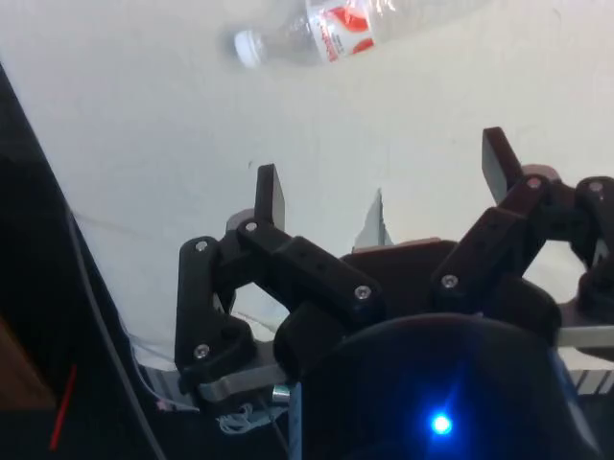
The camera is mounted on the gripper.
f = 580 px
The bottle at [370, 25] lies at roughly 483 mm from the camera.
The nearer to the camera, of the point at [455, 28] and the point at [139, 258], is the point at [455, 28].
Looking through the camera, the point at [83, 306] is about 1225 mm away.
